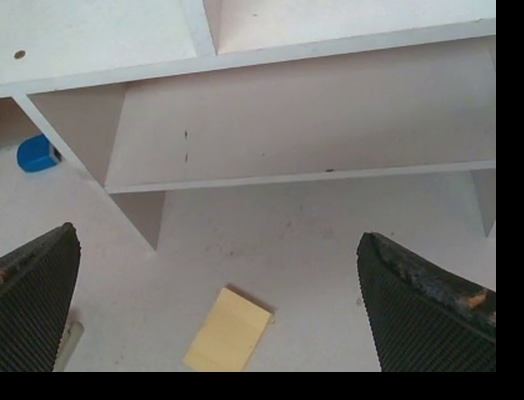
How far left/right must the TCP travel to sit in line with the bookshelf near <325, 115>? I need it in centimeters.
8.0 to the right
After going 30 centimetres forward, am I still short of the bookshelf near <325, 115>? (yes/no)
no
